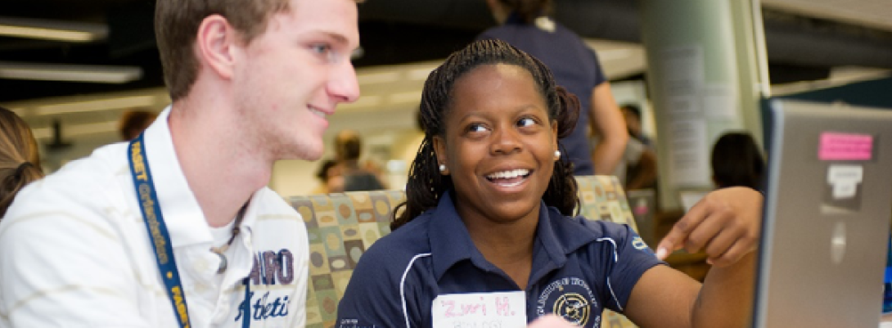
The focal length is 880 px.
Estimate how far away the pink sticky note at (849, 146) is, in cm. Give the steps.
Opposite edges: (818, 146), (873, 148)
Physical size ≈ 5.3 cm
Apparent size = √((873 − 818)² + (148 − 146)²) = 55 px
Distance from the camera = focal length × physical size ÷ apparent size = 880 × 5.3 ÷ 55 = 84.8 cm
